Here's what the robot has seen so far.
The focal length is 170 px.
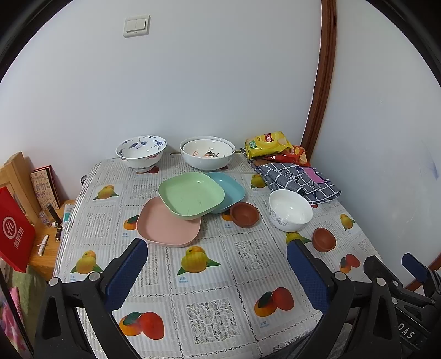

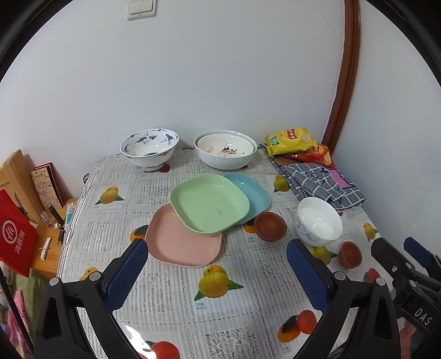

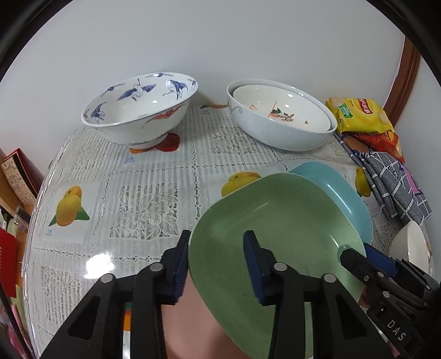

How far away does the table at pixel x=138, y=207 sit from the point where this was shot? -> The camera is 18.3 cm from the table at pixel x=138, y=207.
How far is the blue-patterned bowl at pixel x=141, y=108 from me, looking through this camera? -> The blue-patterned bowl at pixel x=141, y=108 sits about 26.4 cm away.
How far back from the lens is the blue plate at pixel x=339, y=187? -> Somewhere near 19.3 cm.
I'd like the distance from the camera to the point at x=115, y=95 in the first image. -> Estimated at 46.0 cm.
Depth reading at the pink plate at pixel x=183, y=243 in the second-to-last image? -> It's 31.8 cm away.
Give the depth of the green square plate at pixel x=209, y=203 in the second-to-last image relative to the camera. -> Depth: 36.0 cm.
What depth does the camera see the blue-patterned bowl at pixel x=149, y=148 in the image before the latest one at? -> I'd say 52.3 cm.
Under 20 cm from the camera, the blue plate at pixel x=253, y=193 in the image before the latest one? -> No.
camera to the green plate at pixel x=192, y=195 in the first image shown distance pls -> It's 42.0 cm away.
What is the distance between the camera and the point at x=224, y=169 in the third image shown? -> 22.4 cm or so.
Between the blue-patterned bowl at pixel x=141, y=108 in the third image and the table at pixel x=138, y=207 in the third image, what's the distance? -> Roughly 19.8 cm in a straight line.
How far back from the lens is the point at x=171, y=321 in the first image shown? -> About 21.7 cm from the camera.
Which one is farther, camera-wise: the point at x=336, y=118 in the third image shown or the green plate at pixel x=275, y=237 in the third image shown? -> The point at x=336, y=118 in the third image shown, I'd say.
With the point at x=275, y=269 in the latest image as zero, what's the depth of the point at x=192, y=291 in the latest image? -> The gap is 6.0 cm.
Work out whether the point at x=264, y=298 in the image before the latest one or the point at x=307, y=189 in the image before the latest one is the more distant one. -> The point at x=307, y=189 in the image before the latest one is farther.
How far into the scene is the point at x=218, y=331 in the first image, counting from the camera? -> It's roughly 21.3 cm from the lens.
